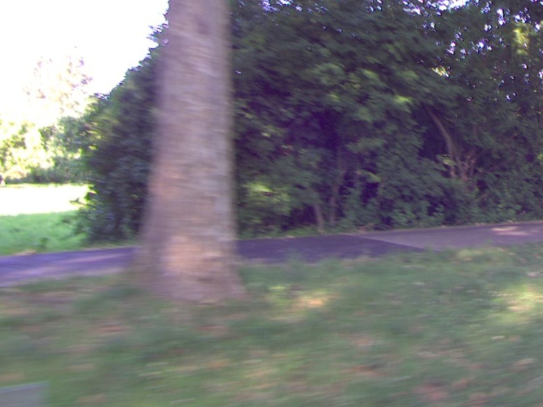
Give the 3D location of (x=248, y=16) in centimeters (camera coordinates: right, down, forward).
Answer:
(-42, -353, 1354)

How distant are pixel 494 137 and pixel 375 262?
938 centimetres

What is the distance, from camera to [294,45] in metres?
12.6

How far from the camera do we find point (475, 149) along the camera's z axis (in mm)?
18252

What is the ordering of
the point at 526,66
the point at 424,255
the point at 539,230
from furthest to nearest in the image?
1. the point at 526,66
2. the point at 539,230
3. the point at 424,255

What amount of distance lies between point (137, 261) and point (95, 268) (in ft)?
7.22

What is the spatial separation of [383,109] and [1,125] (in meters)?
56.3

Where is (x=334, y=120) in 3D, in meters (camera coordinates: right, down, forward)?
(1.39, -1.73, 14.89)

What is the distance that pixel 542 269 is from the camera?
8.09 metres

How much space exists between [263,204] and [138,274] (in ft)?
22.2

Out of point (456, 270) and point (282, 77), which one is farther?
point (282, 77)

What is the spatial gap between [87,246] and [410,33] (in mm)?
6735

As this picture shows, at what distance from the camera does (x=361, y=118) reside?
42.2 ft

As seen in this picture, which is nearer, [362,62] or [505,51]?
[362,62]

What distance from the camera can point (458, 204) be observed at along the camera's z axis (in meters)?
16.1

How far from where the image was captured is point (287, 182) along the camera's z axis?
12.9 m

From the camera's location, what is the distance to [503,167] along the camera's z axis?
18454mm

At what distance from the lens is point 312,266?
317 inches

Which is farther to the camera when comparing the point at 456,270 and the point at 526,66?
the point at 526,66

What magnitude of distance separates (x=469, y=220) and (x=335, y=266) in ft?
24.7

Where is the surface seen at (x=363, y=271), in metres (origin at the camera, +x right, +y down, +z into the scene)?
(1.04, 0.74, 7.68)

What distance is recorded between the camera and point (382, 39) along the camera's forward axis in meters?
13.7

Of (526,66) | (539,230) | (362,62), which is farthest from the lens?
(526,66)
